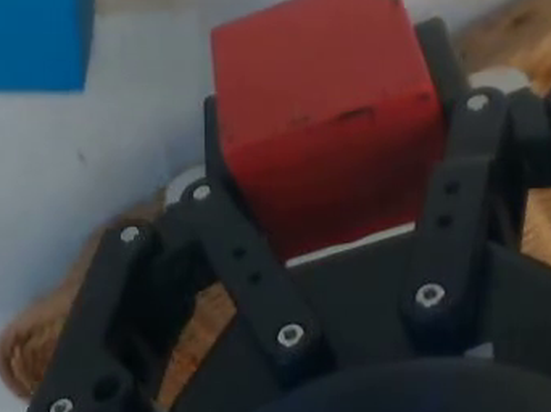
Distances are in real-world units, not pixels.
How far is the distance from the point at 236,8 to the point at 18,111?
3.73 inches

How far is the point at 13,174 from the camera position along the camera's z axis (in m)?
0.395

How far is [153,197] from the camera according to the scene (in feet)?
1.325

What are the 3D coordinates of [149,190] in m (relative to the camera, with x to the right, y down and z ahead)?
(-0.053, -0.006, 0.406)

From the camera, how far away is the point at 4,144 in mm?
384

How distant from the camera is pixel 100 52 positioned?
35.7cm

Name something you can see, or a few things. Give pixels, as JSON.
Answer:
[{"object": "red block", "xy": [327, 116]}]

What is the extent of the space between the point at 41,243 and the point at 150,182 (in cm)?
6.1

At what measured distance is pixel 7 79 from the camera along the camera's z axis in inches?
11.90

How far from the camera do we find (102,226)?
417 millimetres

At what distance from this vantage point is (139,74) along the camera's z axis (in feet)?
1.197

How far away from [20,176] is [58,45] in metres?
0.115

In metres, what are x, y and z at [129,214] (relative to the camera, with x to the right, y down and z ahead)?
(-0.061, 0.004, 0.407)

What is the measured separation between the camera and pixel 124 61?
1.182ft
